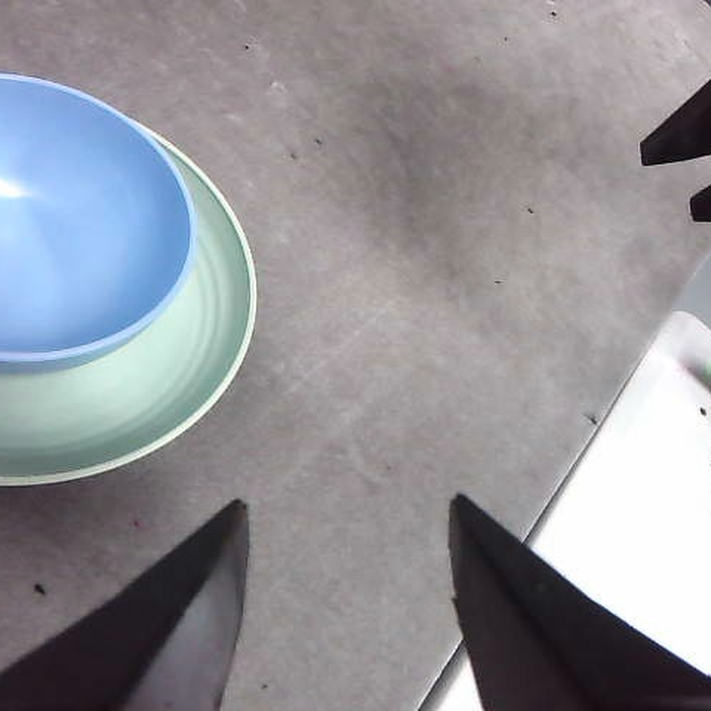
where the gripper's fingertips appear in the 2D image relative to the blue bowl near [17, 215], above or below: Below
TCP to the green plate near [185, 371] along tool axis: 0.174 meters
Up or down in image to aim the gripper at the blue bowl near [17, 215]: Up
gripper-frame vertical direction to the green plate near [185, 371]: Down
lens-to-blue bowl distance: 0.294 meters
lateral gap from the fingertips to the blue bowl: Left 0.147 meters
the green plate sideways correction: Left 0.075 meters
